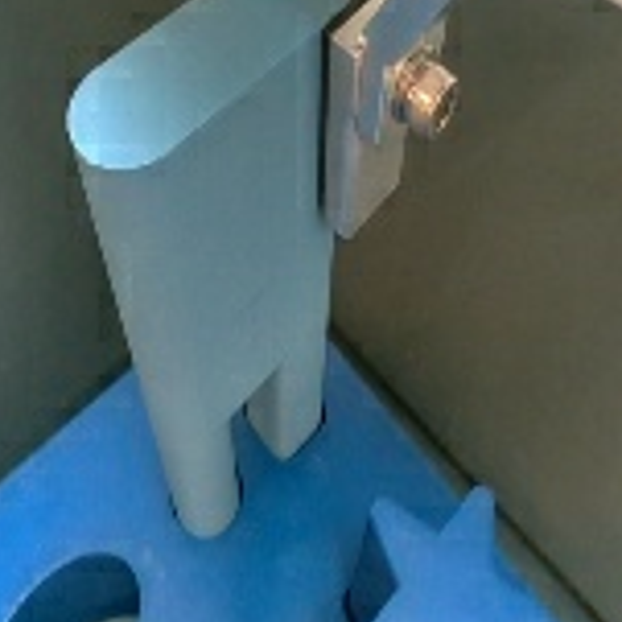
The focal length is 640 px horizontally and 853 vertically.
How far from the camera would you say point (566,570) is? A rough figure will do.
About 24 centimetres
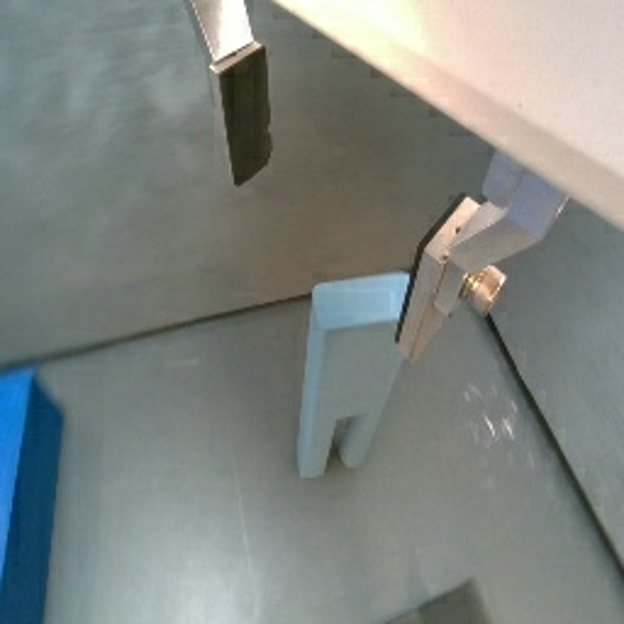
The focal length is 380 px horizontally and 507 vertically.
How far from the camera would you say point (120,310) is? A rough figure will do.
About 32 centimetres
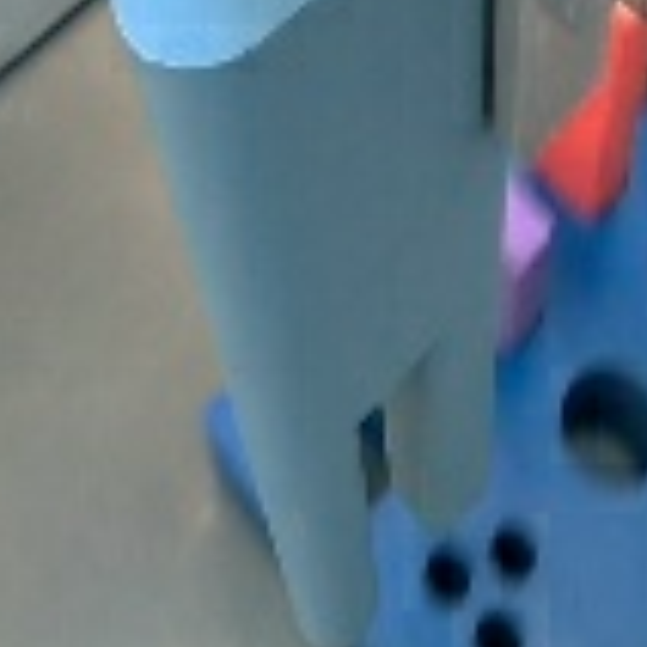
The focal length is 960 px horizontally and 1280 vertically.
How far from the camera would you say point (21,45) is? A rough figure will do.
About 55 centimetres
